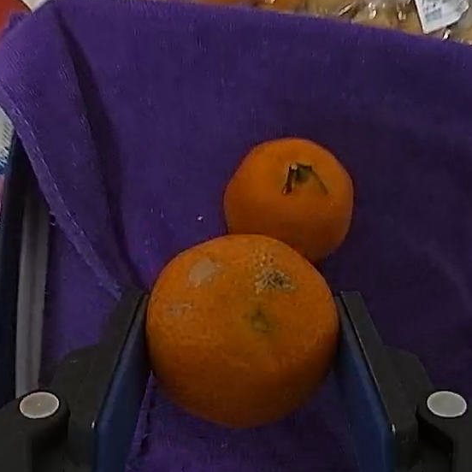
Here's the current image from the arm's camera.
Depth to the large round orange at (x=242, y=324), please. [cm] -> 9.5 cm
Could a parallel gripper set to 2 cm close around the large round orange at (x=242, y=324)? -> nope
